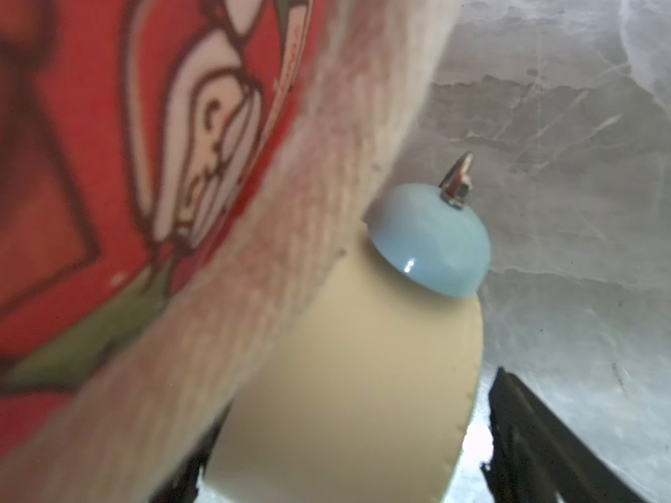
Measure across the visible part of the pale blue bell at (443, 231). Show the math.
Physical span ≈ 2.7 cm
Edge pixels: (374, 246), (482, 223)
Apparent span = sqrt((482 - 374)^2 + (246 - 223)^2) = 110 px
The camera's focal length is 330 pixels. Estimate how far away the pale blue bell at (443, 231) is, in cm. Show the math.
Distance from the camera = focal length * physical span / apparent span = 330 * 2.7 / 110 = 8.1 cm
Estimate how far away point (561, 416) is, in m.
0.140
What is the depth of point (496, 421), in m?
0.087
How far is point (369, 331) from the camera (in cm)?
7.6
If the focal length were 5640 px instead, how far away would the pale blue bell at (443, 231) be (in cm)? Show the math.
Distance from the camera = focal length * physical span / apparent span = 5640 * 2.7 / 110 = 138.4 cm
